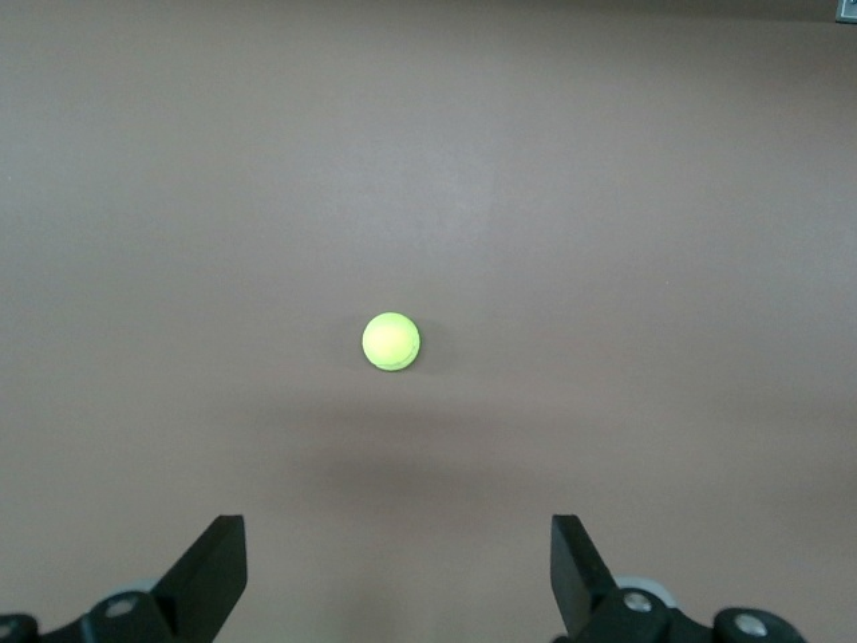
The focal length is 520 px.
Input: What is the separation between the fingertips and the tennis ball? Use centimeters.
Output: 41.9
